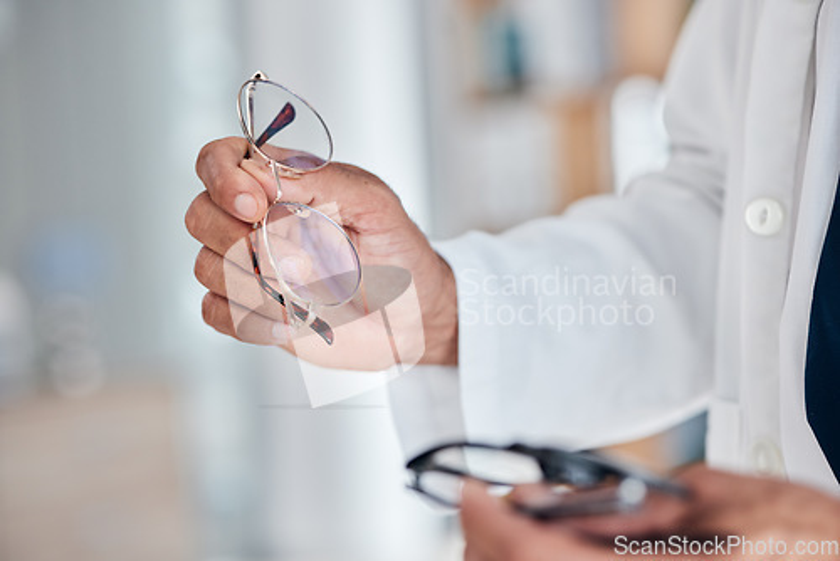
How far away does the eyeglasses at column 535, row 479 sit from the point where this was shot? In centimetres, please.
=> Approximately 55.1 centimetres.
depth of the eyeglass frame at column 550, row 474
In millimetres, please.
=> Roughly 550 millimetres from the viewpoint.
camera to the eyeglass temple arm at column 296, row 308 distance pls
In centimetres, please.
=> Somewhere near 63.8 centimetres.
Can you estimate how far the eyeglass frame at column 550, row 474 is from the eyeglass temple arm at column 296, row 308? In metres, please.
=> Roughly 0.163 metres in a straight line.
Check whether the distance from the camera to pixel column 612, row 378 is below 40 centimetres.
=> no
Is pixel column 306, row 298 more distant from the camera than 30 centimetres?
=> yes
